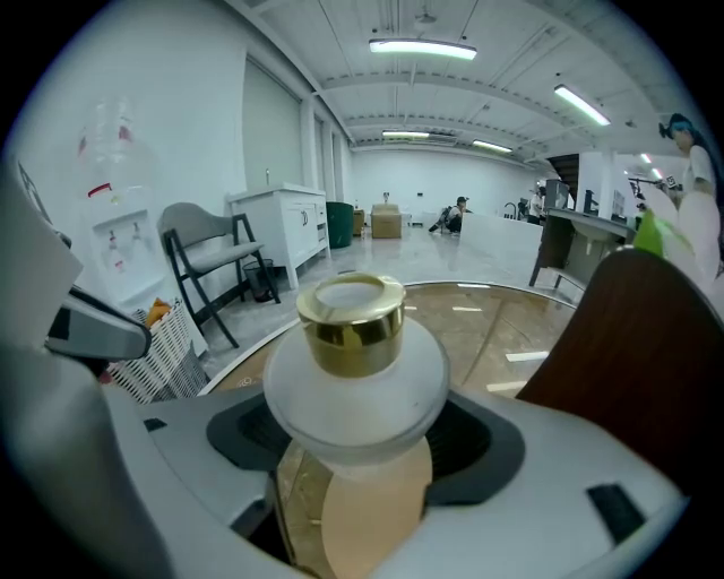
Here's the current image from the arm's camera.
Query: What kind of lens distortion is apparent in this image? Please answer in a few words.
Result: Wide-angle fisheye distortion
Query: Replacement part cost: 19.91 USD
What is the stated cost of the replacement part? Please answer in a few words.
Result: 19.91 USD
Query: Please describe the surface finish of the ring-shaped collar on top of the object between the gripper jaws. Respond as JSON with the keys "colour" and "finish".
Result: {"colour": "gold", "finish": "shiny"}
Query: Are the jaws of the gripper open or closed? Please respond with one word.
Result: Open
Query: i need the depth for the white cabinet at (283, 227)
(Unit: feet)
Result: It's 3.6 ft away.
